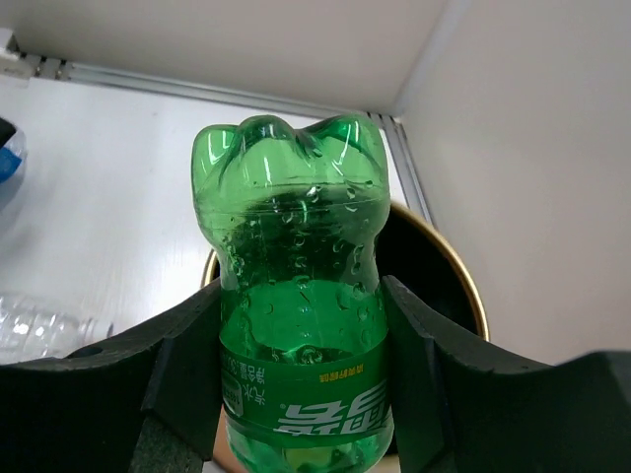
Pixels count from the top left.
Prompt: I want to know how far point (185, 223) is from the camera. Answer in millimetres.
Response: 569 millimetres

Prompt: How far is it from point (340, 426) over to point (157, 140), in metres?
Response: 0.637 metres

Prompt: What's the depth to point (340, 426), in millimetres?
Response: 104 millimetres

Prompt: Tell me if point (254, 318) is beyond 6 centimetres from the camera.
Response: yes

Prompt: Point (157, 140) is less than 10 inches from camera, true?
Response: no

